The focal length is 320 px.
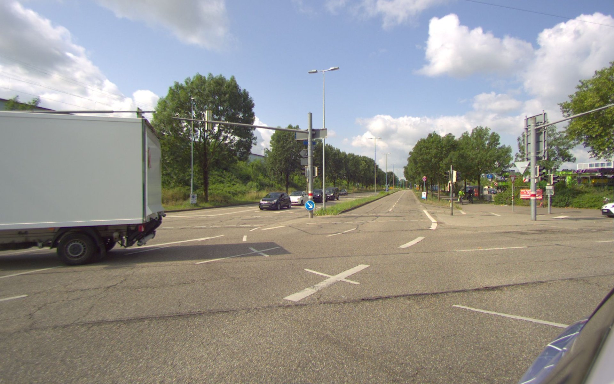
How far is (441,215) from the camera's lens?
2221cm

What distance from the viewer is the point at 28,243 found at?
22.5 feet

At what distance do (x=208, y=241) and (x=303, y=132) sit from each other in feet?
34.7

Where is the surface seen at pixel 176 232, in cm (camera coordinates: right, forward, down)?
(-520, 1307, 175)

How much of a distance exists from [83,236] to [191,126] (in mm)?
27646

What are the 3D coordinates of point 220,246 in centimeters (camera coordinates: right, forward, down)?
(-257, 985, 172)

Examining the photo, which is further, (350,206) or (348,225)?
(350,206)

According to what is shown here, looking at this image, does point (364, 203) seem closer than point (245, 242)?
No

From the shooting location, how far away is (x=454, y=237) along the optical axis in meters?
11.4

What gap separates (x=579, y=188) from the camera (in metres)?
30.0

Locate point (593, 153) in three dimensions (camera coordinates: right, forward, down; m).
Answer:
(27.41, 29.94, -3.14)

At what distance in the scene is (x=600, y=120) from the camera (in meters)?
30.1

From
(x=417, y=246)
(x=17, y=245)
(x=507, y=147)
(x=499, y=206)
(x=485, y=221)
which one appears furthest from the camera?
(x=507, y=147)

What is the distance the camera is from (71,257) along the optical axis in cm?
673

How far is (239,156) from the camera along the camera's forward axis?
3670cm

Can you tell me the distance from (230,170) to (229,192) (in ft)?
44.4

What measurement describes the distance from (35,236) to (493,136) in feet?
151

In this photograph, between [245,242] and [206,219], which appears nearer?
[245,242]

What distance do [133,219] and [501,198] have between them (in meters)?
38.6

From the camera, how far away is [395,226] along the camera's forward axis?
49.6 feet

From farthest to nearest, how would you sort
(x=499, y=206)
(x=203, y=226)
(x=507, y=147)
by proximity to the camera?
(x=507, y=147) > (x=499, y=206) > (x=203, y=226)

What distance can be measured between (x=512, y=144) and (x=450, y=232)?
3533cm

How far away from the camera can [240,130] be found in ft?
104
